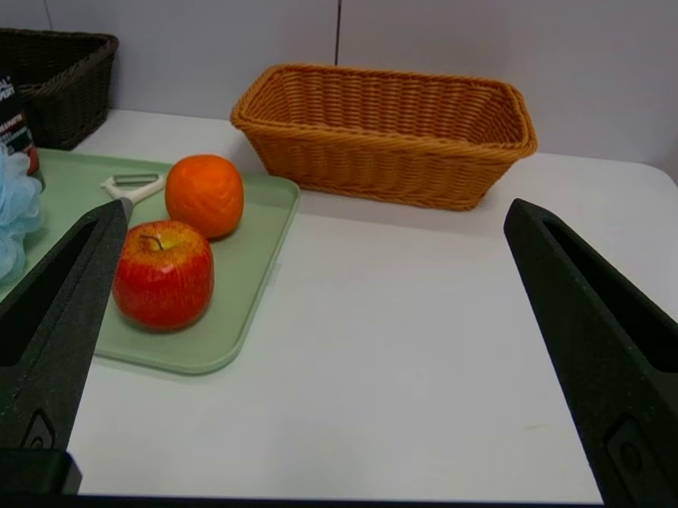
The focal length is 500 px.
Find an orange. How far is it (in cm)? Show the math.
Location: (204, 185)
Edge pixels: (165, 196), (243, 196)
Size in the image = 243 - 165 = 78 px
Actual size ≈ 6.9 cm
Depth = focal length × actual size / size in the image = 500 × 6.9 / 78 = 44.2 cm
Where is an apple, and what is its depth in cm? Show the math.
Location: (164, 274)
Edge pixels: (151, 329), (180, 222)
Size in the image = √((180 - 151)² + (329 - 222)²) = 111 px
Actual size ≈ 8.0 cm
Depth = focal length × actual size / size in the image = 500 × 8.0 / 111 = 36.0 cm
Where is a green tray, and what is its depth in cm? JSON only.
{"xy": [194, 350], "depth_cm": 36.4}
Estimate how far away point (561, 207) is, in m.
0.513
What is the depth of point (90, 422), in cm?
31.9
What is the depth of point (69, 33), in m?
0.670
